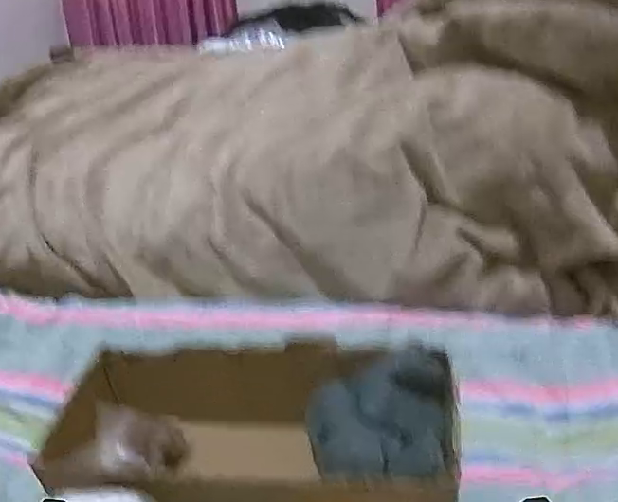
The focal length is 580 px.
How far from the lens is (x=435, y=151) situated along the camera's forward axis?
1.648 ft

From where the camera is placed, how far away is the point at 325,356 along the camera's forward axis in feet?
1.264

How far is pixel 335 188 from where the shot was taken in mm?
510

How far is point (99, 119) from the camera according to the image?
0.733 meters

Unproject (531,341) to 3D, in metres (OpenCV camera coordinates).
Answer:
(0.185, 0.071, 0.456)

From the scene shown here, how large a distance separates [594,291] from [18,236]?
61.4cm

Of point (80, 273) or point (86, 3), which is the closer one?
point (80, 273)

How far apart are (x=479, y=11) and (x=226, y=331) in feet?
1.258

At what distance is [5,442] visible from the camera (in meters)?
0.429

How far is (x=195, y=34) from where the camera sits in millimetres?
2693

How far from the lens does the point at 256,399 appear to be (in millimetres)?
405

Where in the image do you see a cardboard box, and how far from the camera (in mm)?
(266, 480), 277 mm

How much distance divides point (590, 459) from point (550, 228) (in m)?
0.200

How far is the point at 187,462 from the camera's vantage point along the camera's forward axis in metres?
0.385

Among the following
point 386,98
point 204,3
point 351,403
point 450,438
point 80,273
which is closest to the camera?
point 450,438

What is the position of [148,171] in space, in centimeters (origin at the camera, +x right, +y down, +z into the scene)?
(-17.7, -9.1, 63.3)

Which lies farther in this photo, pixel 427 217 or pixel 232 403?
pixel 427 217

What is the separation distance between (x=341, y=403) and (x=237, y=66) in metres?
0.582
